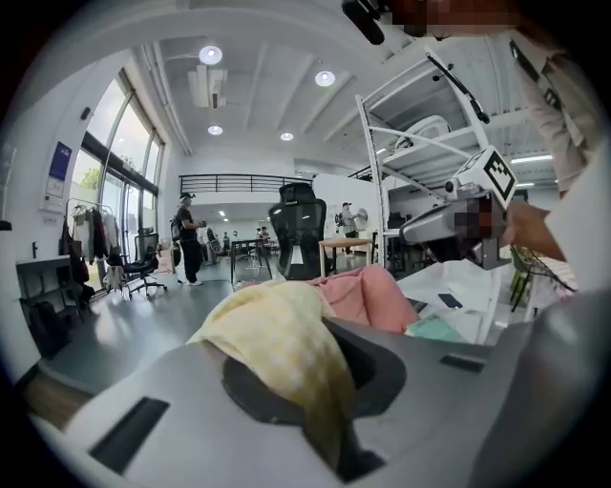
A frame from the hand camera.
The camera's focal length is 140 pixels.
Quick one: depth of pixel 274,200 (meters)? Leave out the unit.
6.328
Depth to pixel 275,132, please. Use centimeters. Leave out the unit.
578.9
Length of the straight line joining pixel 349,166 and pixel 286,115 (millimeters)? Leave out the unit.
4605
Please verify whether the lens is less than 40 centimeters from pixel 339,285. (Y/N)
N.
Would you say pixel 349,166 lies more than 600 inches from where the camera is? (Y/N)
N.
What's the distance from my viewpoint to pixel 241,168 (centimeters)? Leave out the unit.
551.4
